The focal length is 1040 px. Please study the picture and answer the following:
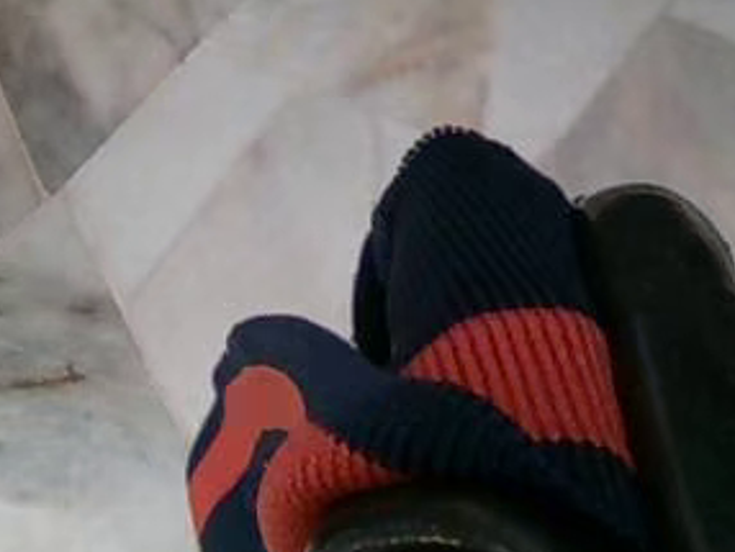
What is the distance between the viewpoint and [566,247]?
7.2 cm

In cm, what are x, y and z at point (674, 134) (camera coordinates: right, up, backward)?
(24.2, 11.2, -80.4)

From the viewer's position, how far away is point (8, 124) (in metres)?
0.914

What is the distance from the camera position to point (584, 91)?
831 mm

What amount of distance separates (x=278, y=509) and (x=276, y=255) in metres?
0.760

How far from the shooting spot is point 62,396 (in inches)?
31.72

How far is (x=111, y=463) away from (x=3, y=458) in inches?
3.38

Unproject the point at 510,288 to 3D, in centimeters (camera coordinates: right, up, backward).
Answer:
(0.9, -0.1, -6.6)

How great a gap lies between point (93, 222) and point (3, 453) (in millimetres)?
193

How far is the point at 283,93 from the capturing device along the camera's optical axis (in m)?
0.878

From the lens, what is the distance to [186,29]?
922 millimetres

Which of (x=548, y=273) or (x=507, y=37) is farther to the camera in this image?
(x=507, y=37)

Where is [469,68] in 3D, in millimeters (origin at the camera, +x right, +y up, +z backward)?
(85, 175, -856)

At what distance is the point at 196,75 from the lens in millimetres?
900

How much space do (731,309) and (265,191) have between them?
0.785 m

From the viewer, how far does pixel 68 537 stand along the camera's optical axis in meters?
0.762

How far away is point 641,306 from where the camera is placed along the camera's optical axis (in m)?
0.067

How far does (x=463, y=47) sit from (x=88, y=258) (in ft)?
1.169

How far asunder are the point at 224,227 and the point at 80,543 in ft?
0.841
